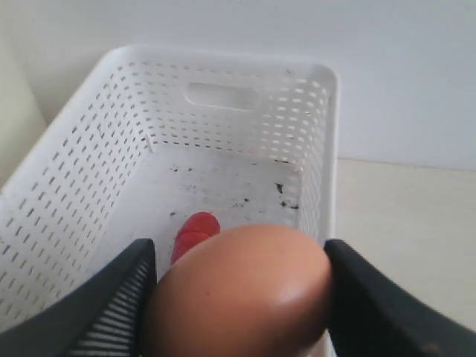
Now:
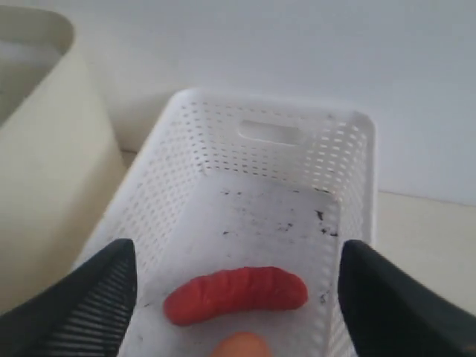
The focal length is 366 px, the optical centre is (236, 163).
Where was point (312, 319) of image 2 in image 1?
hidden
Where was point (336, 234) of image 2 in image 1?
[297, 207]
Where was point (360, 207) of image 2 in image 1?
[322, 170]
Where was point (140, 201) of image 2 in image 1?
[60, 176]
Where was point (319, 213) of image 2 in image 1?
[279, 185]
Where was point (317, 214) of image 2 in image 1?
[276, 187]
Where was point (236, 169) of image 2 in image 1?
[186, 143]
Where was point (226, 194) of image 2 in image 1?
[175, 171]
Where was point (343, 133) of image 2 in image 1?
[302, 91]
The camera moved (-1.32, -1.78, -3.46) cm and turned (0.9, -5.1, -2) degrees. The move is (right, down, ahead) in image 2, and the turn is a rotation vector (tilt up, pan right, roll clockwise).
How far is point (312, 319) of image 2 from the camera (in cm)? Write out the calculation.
Match in image 1: hidden, so can't triangulate
Estimated depth: about 24.6 cm
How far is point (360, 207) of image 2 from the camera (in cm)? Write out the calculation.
Match in image 1: (322, 170)
Lens distortion: small
Corrected for the turn = (322, 170) rotated by (-0.9, 5.1, 2) degrees = (357, 180)
Parallax in y = 180 - 207 = -27 px
Pixels from centre = 180 - 163 = 17 px
Depth = (focal length * move down - pixels from centre * move ahead) / parallax = (366 * (-1.78) - 17 * (-3.46)) / (-27) = (-651.48 - (-58.82)) / (-27) = -592.66 / (-27) = 22.0 cm
